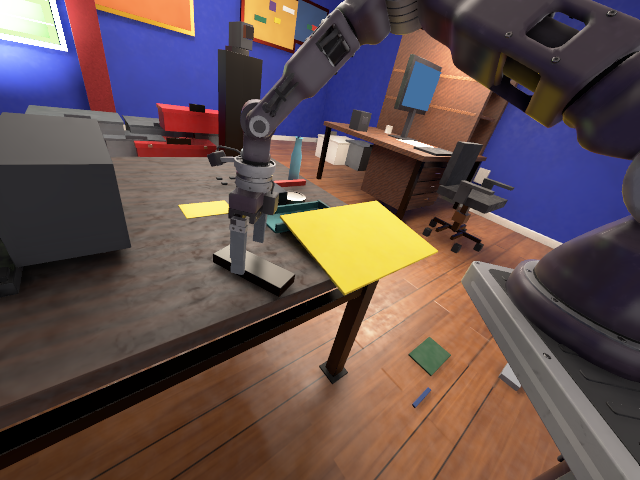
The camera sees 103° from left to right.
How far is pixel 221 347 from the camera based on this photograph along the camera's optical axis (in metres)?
0.598

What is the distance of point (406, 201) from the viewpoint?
2649 millimetres

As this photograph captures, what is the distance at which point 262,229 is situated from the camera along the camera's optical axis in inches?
22.42

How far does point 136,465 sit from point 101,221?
0.839 meters

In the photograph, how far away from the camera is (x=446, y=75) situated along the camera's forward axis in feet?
9.774

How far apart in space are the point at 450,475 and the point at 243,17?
5.596m

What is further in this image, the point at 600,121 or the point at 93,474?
the point at 93,474

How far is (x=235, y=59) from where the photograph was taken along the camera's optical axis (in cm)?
251.0

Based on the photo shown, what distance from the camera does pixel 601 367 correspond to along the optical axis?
0.189 meters

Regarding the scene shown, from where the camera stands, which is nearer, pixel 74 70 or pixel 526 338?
pixel 526 338

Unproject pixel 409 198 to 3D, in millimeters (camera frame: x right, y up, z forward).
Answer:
(933, 433, 2654)

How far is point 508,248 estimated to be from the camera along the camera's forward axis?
2872 mm

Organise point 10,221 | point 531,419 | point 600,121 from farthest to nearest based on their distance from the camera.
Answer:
point 531,419 → point 10,221 → point 600,121

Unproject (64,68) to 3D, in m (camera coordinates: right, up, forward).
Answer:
(-3.211, 2.155, 3.198)

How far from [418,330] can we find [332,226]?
3.665ft

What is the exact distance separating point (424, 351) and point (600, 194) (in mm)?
3119

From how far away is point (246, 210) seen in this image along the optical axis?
1.397ft

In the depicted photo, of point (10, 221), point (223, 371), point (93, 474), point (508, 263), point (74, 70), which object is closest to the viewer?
point (10, 221)

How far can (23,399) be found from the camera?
303 millimetres

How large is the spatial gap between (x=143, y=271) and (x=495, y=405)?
5.141 feet

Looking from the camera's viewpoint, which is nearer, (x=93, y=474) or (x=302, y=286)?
(x=302, y=286)

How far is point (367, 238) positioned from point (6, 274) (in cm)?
74.2

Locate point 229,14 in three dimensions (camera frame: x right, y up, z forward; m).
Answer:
(-1.397, 3.481, 3.928)
